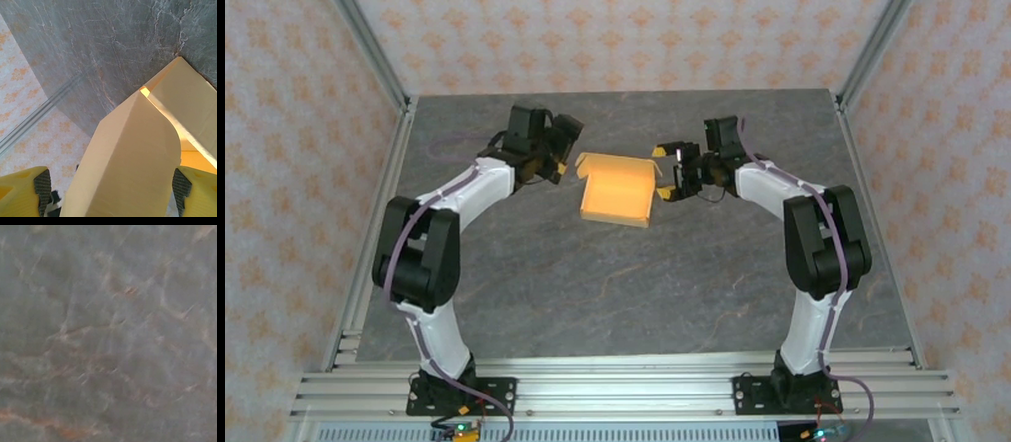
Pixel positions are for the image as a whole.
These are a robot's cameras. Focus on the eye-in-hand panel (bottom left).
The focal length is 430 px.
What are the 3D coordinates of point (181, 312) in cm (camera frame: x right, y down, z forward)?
(5.0, -1.4, 29.6)

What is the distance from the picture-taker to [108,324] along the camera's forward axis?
9.82 inches

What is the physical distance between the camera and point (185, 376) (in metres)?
0.307

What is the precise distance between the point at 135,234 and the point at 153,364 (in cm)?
8.1

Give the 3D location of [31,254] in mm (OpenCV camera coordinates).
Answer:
(-35, -36, 211)

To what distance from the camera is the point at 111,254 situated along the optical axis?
24.6 centimetres

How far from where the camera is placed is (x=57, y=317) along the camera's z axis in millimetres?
225

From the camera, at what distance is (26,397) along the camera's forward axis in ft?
0.709

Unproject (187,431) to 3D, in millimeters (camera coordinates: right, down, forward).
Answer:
(60, 74, 317)

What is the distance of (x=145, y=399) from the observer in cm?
27.9

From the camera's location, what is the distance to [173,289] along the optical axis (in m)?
0.287

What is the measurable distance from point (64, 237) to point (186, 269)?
0.103 m

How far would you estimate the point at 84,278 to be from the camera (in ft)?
0.771

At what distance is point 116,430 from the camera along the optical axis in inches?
10.33

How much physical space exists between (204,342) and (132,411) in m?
0.086

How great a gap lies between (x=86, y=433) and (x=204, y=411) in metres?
0.123

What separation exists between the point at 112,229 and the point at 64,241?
34 mm
